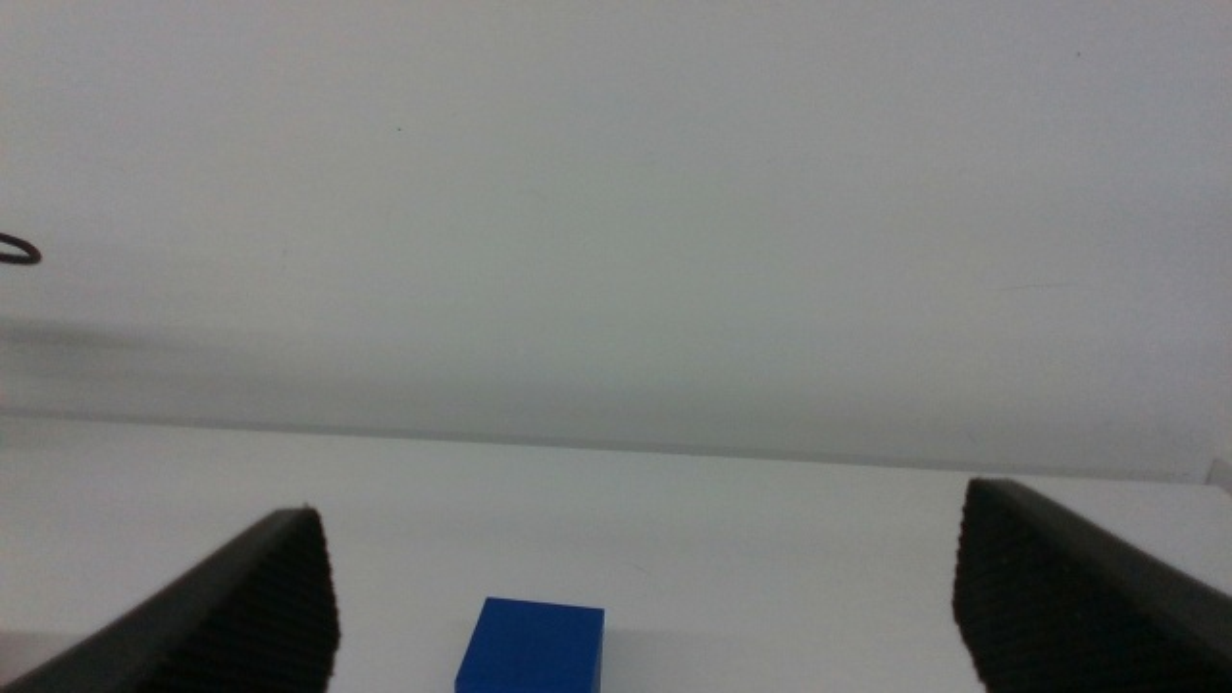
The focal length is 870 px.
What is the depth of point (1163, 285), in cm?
61.4
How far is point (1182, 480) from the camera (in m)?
0.672
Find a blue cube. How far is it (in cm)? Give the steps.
Location: (536, 641)
Endpoints: (471, 644), (601, 653)
Size in the image = √((601 - 471)² + (653 - 644)²) = 130 px
True size ≈ 5.6 cm
Distance = focal length × true size / size in the image = 870 × 5.6 / 130 = 37.5 cm
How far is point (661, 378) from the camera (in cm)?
64.3
